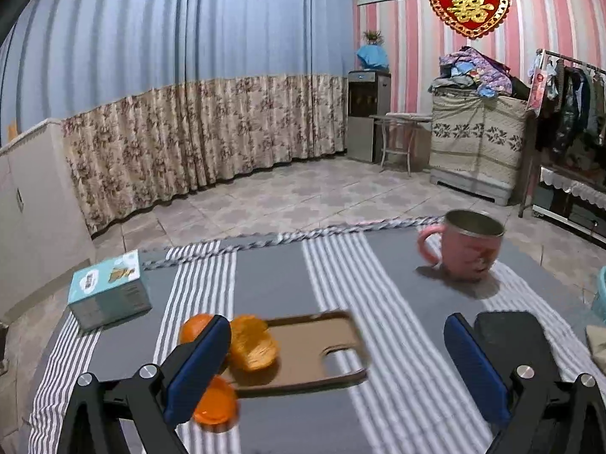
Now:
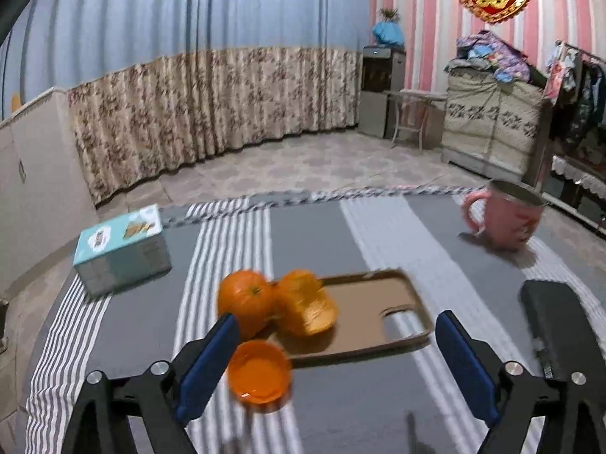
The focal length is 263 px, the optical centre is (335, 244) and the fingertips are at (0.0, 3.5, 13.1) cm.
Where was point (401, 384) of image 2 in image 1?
[336, 416]
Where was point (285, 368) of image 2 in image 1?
[232, 397]
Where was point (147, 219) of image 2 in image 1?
[128, 265]
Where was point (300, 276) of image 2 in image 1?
[245, 321]
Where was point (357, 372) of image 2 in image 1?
[296, 403]
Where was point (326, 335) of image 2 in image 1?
[269, 370]
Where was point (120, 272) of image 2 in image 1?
[108, 310]
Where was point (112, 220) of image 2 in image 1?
[100, 263]
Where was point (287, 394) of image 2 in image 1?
[234, 418]
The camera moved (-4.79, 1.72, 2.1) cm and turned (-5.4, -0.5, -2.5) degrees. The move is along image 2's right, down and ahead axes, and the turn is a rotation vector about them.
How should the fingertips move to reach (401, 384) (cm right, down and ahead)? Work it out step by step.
Match in image 1: (336, 416)
Lens distortion: too large to triangulate
Depth by eye: about 15.0 cm
Right of the camera: about 4.3 cm
Down from the camera: about 9.2 cm
From the fingertips = (right, down, depth) - fingertips = (4.3, 9.2, 15.0) - (0.0, 3.5, 13.1) = (4.3, 5.7, 1.9) cm
Between the fingers? no
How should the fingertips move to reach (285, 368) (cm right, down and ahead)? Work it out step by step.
Match in image 1: (232, 397)
Lens distortion: too large to triangulate
Depth by eye: about 14.5 cm
Right of the camera: about -3.0 cm
Down from the camera: about 7.6 cm
From the fingertips = (right, down, depth) - fingertips = (-3.0, 7.6, 14.5) - (0.0, 3.5, 13.1) = (-3.0, 4.1, 1.4) cm
Between the fingers? no
